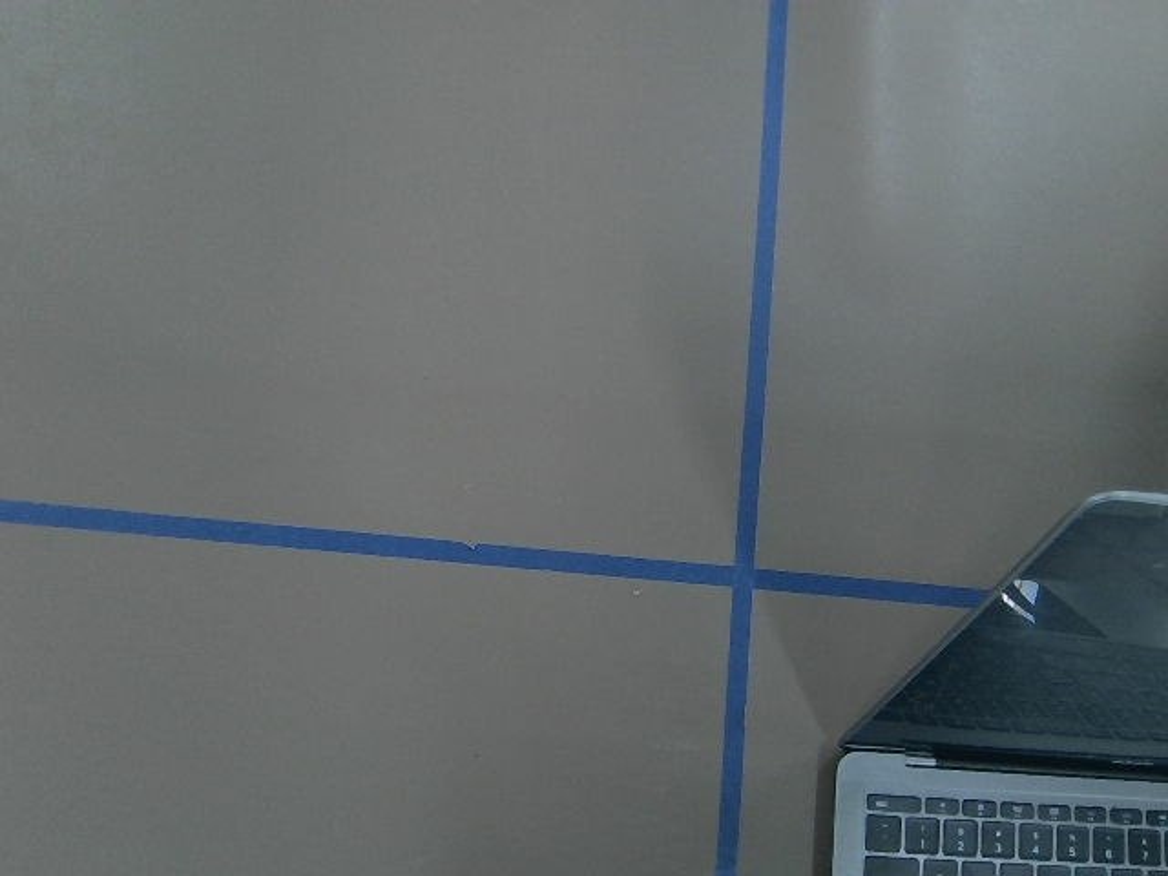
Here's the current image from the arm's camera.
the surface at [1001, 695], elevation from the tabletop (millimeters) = 33
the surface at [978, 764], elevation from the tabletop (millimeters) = 20
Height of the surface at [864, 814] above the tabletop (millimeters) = 17
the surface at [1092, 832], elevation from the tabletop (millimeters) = 18
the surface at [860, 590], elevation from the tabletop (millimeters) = 0
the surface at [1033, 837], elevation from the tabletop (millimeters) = 19
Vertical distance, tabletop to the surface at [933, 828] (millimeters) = 19
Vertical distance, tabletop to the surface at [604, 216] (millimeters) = 0
